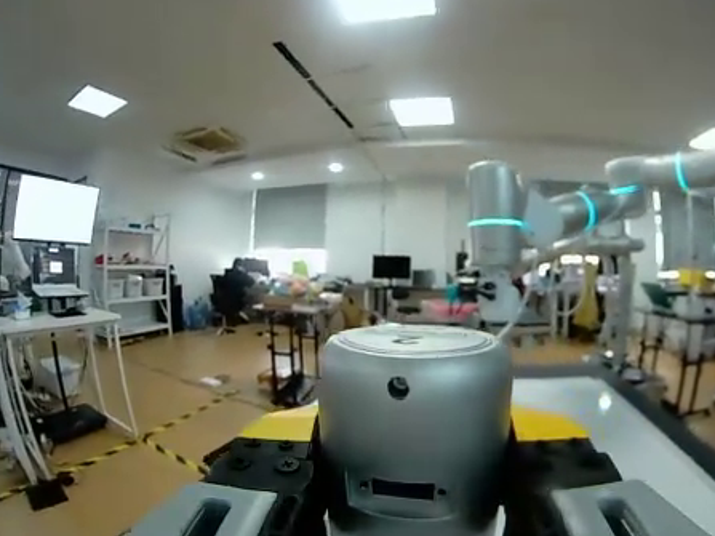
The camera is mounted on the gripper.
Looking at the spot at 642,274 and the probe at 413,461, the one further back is the spot at 642,274.
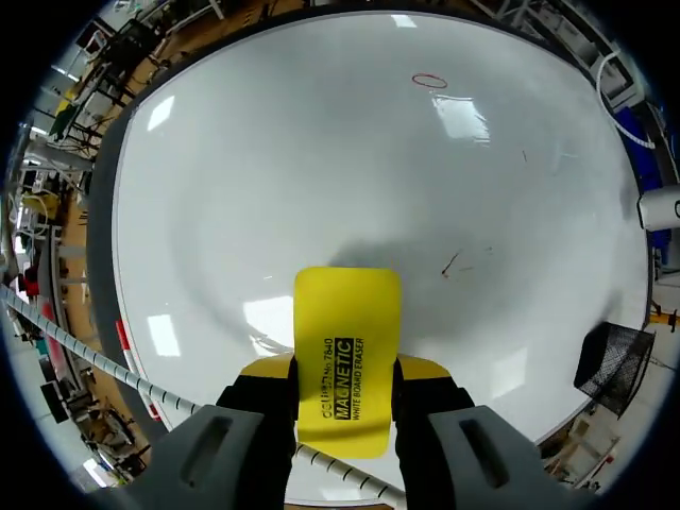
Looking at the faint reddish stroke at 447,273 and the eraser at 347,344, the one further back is the faint reddish stroke.
